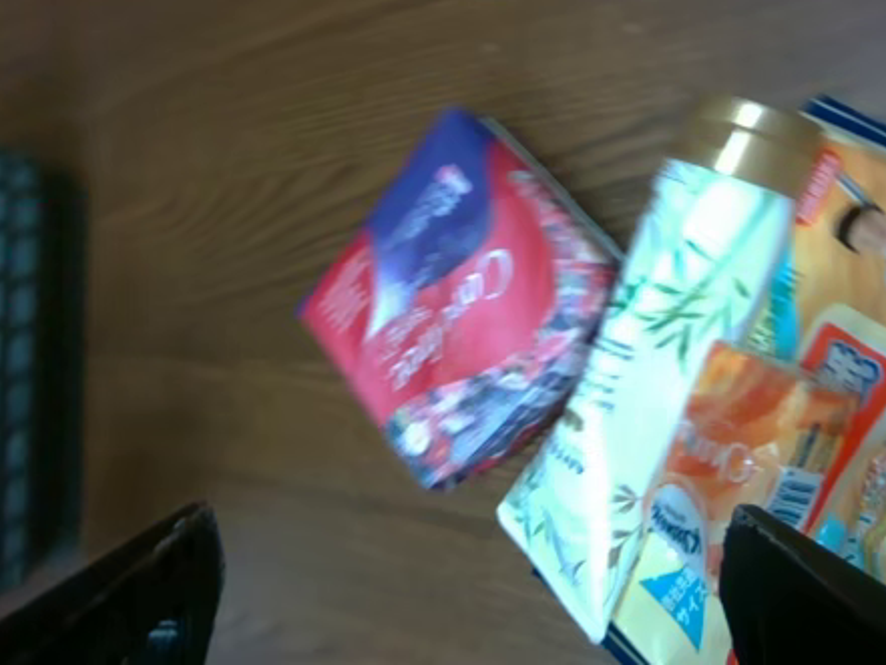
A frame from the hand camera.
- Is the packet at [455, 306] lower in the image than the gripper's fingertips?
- No.
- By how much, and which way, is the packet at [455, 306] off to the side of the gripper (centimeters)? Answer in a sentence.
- In the left-right direction, the packet at [455, 306] is displaced from the claw by 0.7 centimetres left.
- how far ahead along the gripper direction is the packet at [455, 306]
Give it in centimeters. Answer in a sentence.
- Looking down the gripper's axis, the fingertips are behind the packet at [455, 306] by 17.2 centimetres.
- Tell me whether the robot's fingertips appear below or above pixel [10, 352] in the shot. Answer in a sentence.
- In the shot, the robot's fingertips are below pixel [10, 352].
